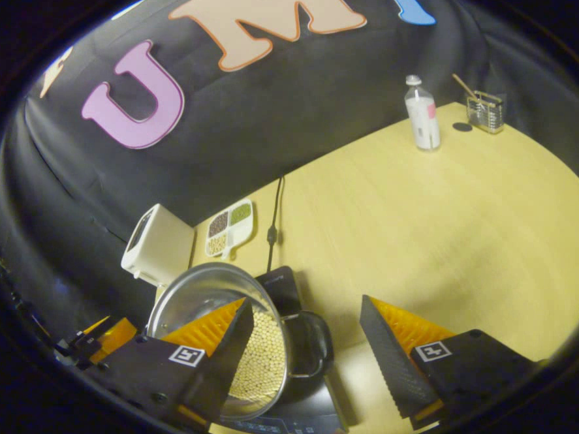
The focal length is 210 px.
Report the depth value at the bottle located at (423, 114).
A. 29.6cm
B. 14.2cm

A.

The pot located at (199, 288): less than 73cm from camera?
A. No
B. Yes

B.

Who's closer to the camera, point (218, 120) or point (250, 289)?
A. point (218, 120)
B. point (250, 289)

B.

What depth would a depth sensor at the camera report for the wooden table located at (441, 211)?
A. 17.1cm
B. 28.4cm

B.

